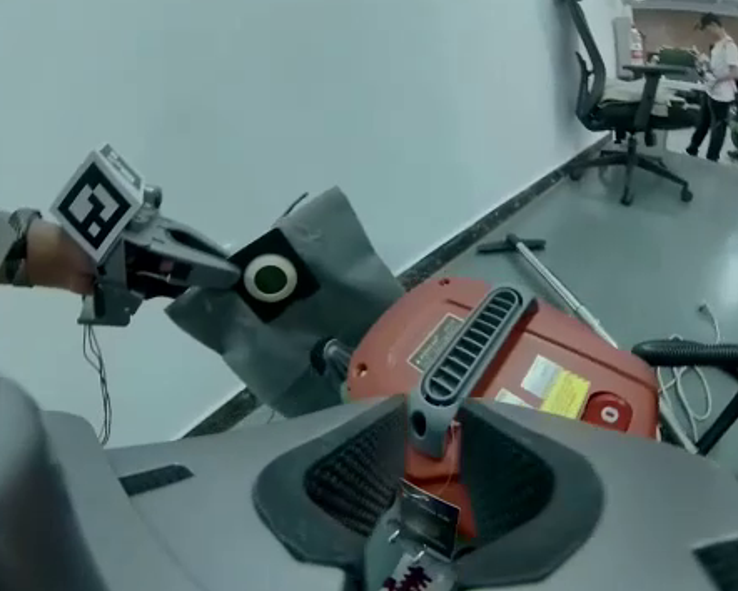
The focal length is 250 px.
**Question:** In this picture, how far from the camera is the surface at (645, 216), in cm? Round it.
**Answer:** Roughly 64 centimeters from the viewpoint.

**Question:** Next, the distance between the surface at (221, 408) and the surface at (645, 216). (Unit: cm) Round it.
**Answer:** The distance is about 178 centimeters.

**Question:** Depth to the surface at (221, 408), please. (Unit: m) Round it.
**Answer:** I'd estimate 0.75 meters.

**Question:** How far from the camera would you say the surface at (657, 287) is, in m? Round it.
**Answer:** The camera is 0.46 meters from the surface at (657, 287).

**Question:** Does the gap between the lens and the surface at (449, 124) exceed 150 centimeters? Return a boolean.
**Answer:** False

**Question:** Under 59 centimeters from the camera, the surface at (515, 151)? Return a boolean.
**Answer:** False

